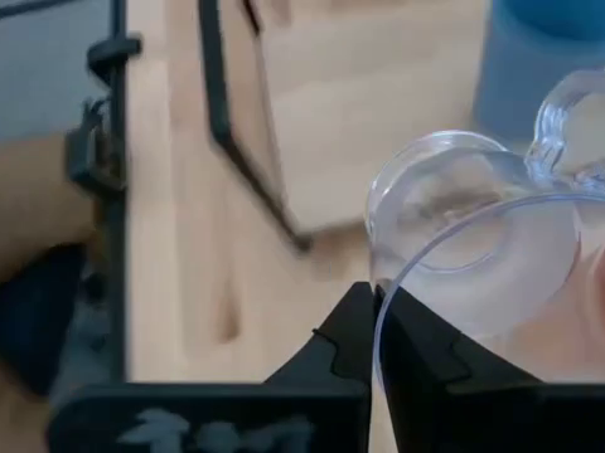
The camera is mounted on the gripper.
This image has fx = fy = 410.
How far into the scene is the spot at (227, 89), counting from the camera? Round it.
7 inches.
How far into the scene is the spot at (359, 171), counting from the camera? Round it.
12 inches.
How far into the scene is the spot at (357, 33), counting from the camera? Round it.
14 inches.
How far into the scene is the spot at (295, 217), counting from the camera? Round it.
12 inches.
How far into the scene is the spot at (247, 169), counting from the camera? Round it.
8 inches.
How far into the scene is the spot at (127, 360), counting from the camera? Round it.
13 inches.
